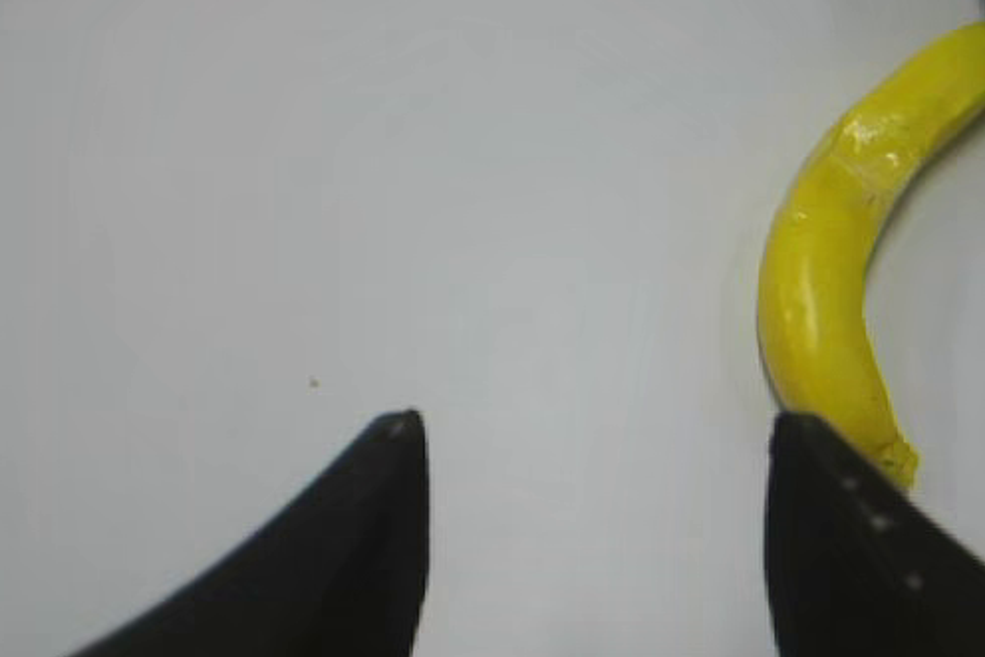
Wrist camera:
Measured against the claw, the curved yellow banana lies right.
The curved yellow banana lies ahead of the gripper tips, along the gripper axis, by 0.167 meters.
